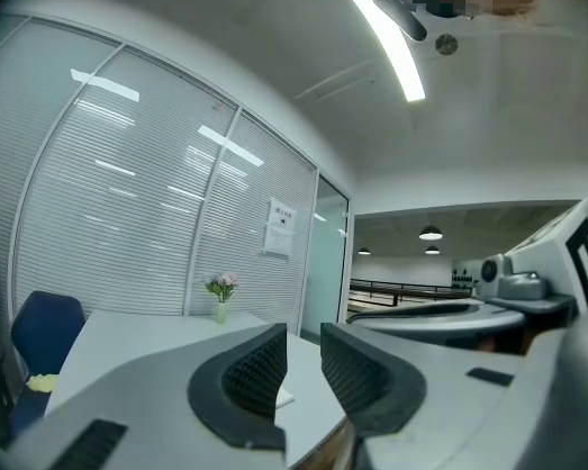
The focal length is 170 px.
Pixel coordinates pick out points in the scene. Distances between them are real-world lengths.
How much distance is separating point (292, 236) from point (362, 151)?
2432 mm

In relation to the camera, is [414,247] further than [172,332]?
Yes

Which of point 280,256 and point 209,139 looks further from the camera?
point 280,256

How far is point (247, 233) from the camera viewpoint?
130.0 centimetres

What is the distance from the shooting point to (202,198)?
1060mm

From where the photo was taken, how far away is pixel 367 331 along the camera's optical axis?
0.09 metres

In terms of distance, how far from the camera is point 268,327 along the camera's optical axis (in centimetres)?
9.8

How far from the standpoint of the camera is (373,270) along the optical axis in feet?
16.33

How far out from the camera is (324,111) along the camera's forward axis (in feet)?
7.21

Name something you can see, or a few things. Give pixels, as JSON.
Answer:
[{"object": "notebook", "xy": [283, 399]}]

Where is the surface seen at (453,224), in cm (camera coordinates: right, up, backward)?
(484.4, 35.7, -390.5)

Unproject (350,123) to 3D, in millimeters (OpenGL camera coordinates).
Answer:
(935, 1921, -2484)

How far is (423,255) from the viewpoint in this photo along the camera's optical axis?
15.410 feet

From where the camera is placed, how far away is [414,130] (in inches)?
86.68

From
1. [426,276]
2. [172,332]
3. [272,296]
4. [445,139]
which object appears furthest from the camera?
[426,276]

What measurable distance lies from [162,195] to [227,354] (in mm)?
1150

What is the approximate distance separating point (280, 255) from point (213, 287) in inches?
28.22
